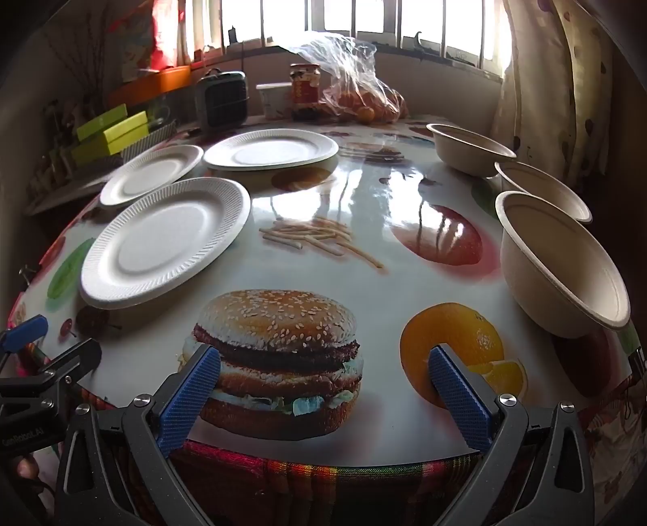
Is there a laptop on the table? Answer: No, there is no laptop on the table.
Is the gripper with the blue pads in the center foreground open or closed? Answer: It is open.
Less than 60 cm between the lens and point (300,140)? Write 1 for yes and 0 for no. Answer: 1
Point (144,234) further away than point (278,109)? Write 1 for yes and 0 for no. Answer: 0
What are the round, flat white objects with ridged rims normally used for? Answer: Serving food
Which of these is closer to the viewer: the table at (364,211) or point (180,388)? Tell me briefly. Answer: The nearer one is point (180,388).
For this image, determine the depth of point (321,73). Roughly is fine. Tell me briefly. Answer: Approximately 45 cm.
